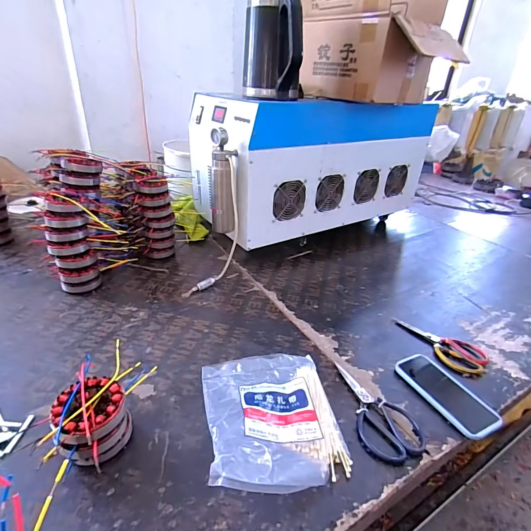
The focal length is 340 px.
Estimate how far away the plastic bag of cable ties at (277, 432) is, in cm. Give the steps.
Edge pixels: (210, 464), (353, 463)
Physical span across the view ~ 22.4 cm
Span in the image = sqrt((353 - 210)**2 + (464 - 463)**2) = 143 px
Depth = focal length * physical span / span in the image = 340 * 22.4 / 143 = 53.3 cm
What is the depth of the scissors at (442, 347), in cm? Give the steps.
Edge pixels: (393, 321), (489, 360)
Physical span across the view ~ 22.2 cm
Span in the image = sqrt((489 - 393)**2 + (360 - 321)**2) = 104 px
Depth = focal length * physical span / span in the image = 340 * 22.2 / 104 = 72.6 cm
